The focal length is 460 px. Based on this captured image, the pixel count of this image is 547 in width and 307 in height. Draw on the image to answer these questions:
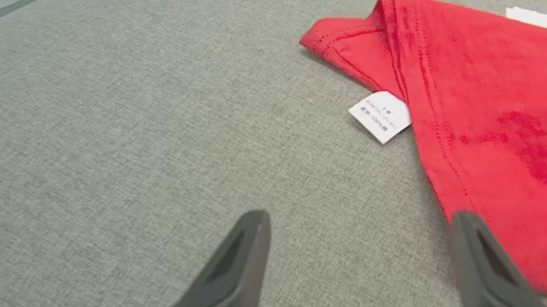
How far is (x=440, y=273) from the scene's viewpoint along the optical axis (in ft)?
0.581

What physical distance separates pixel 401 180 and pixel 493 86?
0.076 metres

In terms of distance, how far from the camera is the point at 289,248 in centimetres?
18.8

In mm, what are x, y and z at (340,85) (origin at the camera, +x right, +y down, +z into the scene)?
(38, -38, 255)

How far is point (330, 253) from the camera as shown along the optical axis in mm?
185

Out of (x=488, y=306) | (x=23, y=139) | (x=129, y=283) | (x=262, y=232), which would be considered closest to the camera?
(x=488, y=306)

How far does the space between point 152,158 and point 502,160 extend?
6.47 inches

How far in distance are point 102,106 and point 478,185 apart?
0.611ft

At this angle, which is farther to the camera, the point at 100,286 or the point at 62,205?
the point at 62,205

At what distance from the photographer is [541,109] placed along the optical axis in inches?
8.11

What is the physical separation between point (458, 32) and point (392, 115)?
7.5 cm

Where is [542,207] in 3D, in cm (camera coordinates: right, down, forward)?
(11.9, 2.3, 18.4)

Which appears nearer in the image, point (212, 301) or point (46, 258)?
point (212, 301)

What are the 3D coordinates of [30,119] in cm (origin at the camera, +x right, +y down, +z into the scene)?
(-11.5, -1.6, 23.9)

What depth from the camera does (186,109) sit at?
0.790ft

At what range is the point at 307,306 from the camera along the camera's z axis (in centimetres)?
17.2

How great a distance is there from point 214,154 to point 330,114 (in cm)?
6.3

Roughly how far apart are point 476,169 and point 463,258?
0.129m

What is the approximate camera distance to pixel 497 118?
21.5 centimetres

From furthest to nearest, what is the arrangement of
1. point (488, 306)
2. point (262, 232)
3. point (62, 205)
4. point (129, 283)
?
1. point (62, 205)
2. point (129, 283)
3. point (262, 232)
4. point (488, 306)

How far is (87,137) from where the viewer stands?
0.230m

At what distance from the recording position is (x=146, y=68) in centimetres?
26.4
